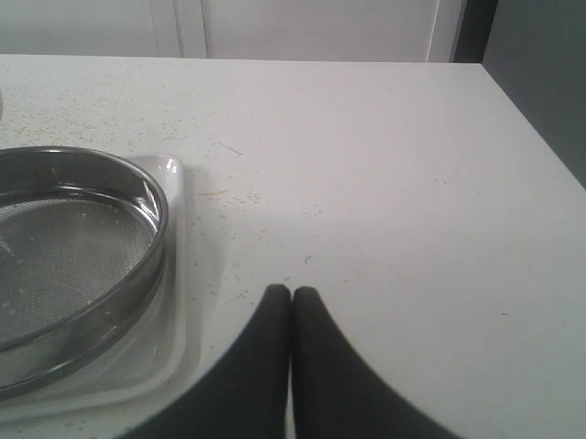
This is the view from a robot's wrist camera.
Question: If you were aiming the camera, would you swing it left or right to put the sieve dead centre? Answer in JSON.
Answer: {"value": "left"}

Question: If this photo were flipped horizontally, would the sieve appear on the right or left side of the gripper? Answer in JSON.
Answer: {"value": "right"}

